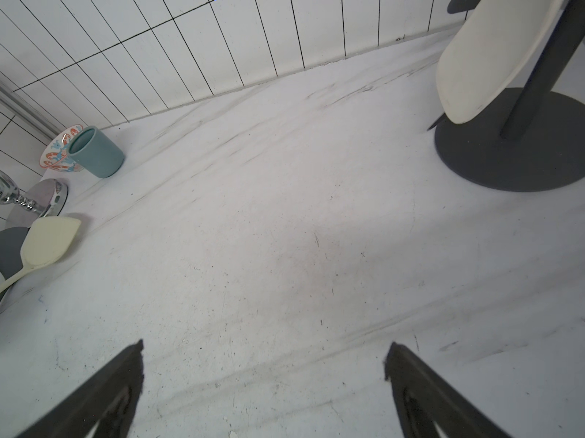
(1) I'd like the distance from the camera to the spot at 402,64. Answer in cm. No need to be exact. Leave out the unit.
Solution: 40
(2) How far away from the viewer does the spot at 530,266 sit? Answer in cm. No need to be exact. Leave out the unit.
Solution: 24
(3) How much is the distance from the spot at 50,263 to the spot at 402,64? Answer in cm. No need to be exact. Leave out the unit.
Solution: 65
